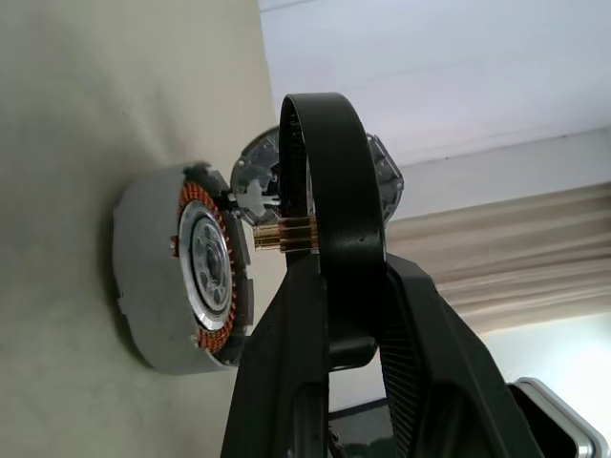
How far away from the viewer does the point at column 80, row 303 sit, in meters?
0.128 m
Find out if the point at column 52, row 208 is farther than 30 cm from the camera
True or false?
false
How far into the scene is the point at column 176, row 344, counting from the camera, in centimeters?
14.0 cm
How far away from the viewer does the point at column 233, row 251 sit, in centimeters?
20.5 cm
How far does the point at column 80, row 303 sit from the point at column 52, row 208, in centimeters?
3.3 cm
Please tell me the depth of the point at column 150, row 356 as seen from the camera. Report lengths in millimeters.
144 mm
